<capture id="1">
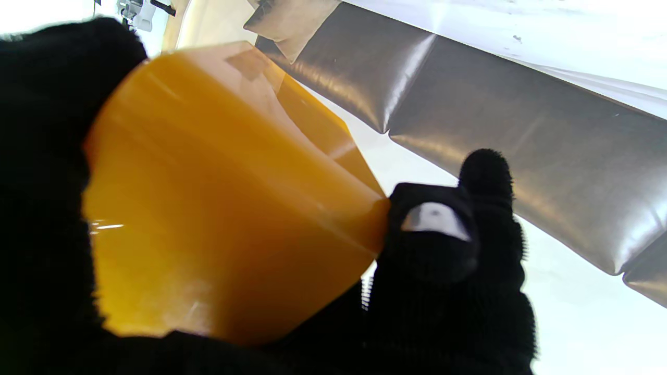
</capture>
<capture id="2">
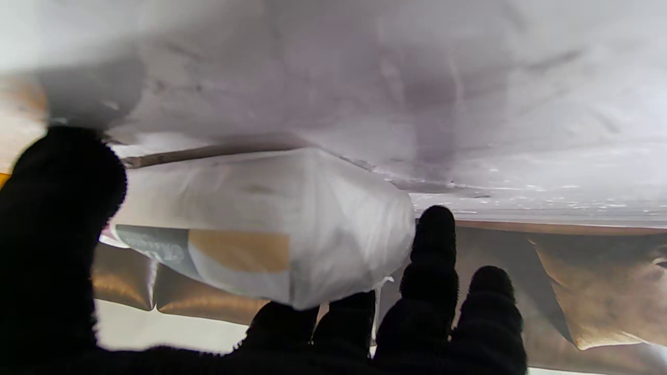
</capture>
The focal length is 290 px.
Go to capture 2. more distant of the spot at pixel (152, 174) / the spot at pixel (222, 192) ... The spot at pixel (152, 174)
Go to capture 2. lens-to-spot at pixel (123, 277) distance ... 20.6 inches
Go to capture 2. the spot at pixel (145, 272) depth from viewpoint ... 20.4 inches
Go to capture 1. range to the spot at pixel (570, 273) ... 15.7 inches
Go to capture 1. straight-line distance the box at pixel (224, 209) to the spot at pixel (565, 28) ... 12.0 inches
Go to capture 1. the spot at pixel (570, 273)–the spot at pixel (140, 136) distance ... 20.6 inches
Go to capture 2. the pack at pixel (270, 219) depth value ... 2.7 inches
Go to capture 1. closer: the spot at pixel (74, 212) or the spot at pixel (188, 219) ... The spot at pixel (74, 212)
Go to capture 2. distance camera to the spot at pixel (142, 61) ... 1.6 inches
